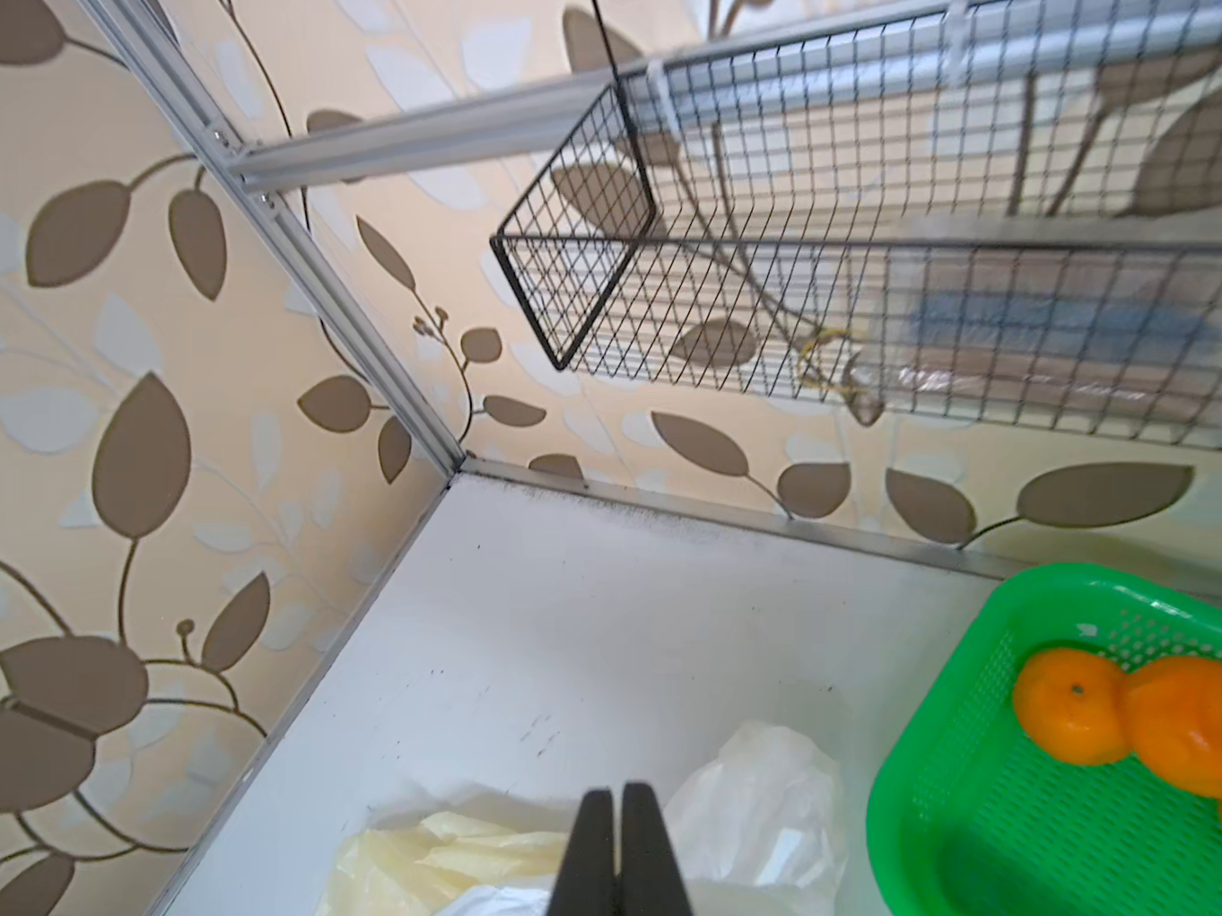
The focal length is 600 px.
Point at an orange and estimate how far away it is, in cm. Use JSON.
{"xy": [1201, 723], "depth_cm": 35.2}
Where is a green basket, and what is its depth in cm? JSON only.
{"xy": [1064, 884], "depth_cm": 39.4}
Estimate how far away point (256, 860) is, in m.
0.613
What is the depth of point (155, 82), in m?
0.558
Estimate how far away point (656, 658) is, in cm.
59.4
